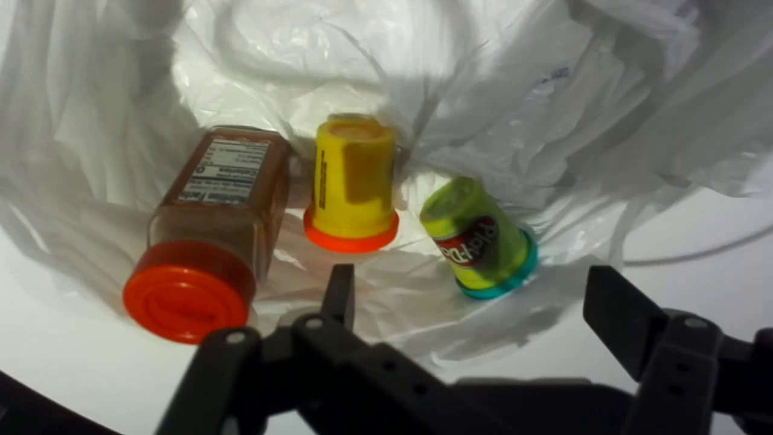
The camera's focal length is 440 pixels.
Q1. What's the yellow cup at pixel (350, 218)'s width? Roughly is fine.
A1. 4 cm

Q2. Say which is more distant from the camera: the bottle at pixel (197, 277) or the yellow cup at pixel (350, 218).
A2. the yellow cup

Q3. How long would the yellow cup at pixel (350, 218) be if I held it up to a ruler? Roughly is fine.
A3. 7 cm

